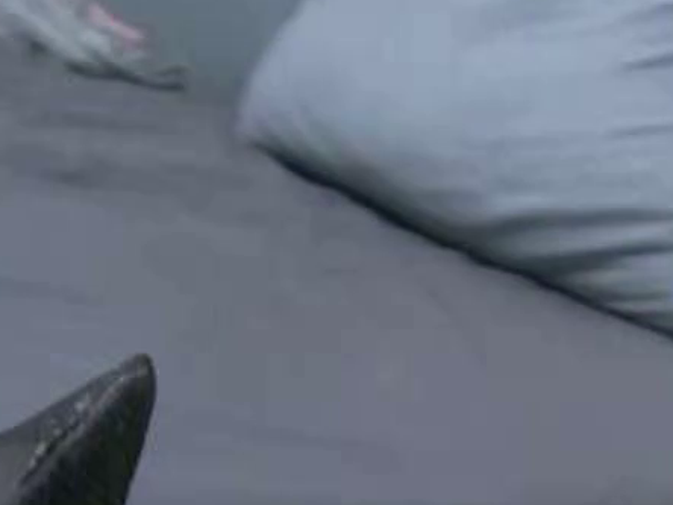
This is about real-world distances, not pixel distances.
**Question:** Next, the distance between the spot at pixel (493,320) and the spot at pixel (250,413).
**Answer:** 0.26 m

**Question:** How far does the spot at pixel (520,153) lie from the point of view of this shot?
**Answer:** 0.72 m

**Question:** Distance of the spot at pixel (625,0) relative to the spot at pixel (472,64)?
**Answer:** 0.16 m

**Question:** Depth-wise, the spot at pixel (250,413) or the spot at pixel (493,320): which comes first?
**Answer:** the spot at pixel (250,413)

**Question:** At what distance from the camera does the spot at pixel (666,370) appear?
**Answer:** 0.56 m

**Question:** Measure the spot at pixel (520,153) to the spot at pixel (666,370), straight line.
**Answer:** 0.23 m

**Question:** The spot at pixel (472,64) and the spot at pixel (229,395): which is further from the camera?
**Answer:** the spot at pixel (472,64)

